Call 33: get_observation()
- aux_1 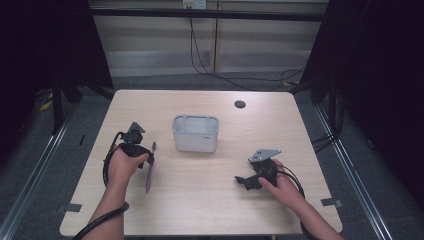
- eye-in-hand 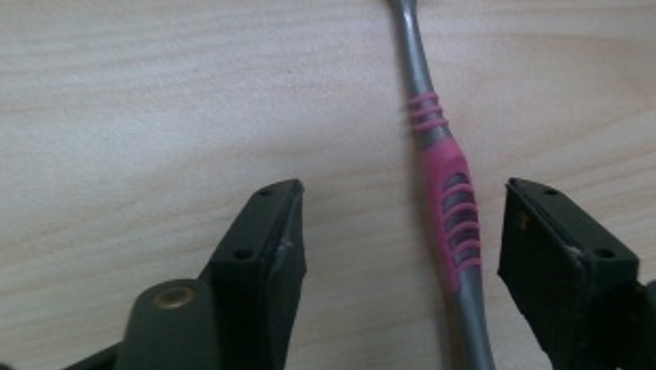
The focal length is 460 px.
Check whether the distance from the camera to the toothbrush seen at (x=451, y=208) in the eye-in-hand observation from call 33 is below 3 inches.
no
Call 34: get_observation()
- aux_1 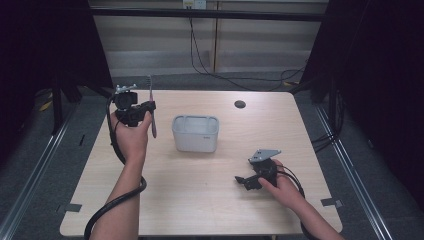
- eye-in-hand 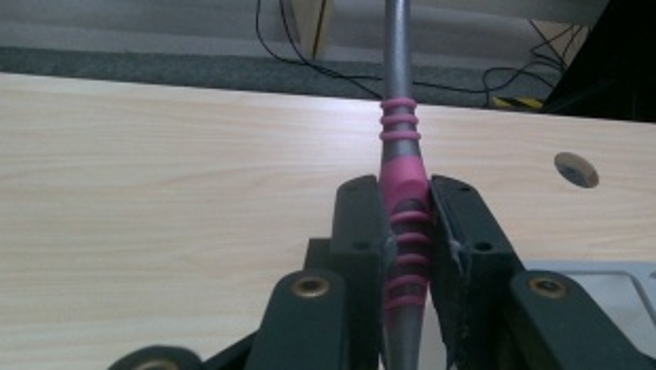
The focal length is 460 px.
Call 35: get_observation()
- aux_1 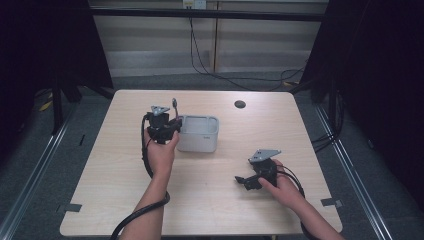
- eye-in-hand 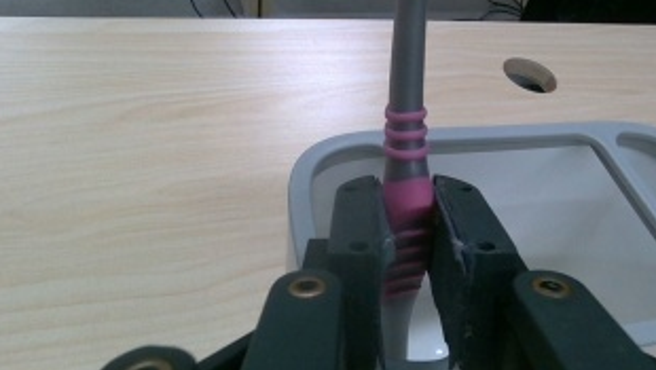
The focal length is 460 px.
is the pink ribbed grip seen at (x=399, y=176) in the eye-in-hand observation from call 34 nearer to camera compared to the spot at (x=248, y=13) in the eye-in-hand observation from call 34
yes
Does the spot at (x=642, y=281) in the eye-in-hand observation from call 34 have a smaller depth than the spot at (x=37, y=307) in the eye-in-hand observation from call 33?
no
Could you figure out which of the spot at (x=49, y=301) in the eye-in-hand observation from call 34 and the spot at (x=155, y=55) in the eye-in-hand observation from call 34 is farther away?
the spot at (x=155, y=55) in the eye-in-hand observation from call 34
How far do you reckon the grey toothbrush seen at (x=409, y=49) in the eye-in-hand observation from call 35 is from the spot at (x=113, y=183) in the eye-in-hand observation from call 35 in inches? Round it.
roughly 8 inches
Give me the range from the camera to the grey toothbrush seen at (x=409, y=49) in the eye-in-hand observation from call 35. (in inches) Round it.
roughly 4 inches
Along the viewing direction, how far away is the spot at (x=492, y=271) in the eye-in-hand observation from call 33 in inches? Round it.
roughly 5 inches
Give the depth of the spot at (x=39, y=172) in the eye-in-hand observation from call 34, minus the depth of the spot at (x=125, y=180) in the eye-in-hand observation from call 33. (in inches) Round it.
9 inches
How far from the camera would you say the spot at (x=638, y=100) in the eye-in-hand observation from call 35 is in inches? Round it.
roughly 15 inches
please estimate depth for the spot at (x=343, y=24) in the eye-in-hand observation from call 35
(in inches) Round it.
roughly 16 inches
